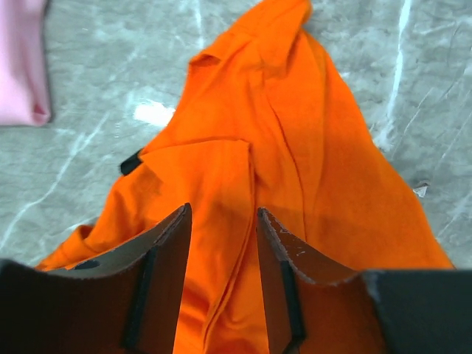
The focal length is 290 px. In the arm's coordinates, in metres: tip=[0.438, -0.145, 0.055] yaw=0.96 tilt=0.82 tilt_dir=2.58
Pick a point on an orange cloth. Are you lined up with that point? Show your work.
Orange cloth: pixel (266, 130)
Where the gripper would land if lowered straight down: (226, 206)
Offset right in the image ≈ 0.022 m
Offset up in the image ≈ 0.045 m
Image right, in the arm's axes = (cos(yaw), sin(yaw)) = (cos(0.96), sin(0.96)) = (0.574, 0.819)
Image up, in the arm's axes = (-sin(yaw), cos(yaw)) = (-0.819, 0.574)
Move = offset right × image right + offset up × image up = 0.022 × (0.574, 0.819) + 0.045 × (-0.819, 0.574) = (-0.024, 0.044) m
Goal = tip + move = (0.438, -0.145) + (-0.024, 0.044) = (0.414, -0.101) m
Distance to move = √((-0.024)² + 0.044²) = 0.050 m
Lined up (within 0.02 m)? 0.050 ≥ 0.02, so no
